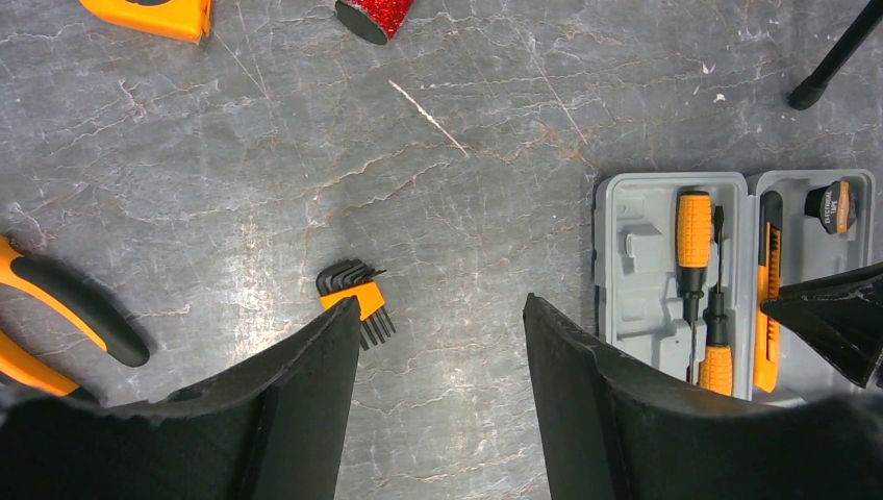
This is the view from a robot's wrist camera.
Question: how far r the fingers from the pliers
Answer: 227 millimeters

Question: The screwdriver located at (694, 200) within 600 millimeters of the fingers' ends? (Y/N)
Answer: Y

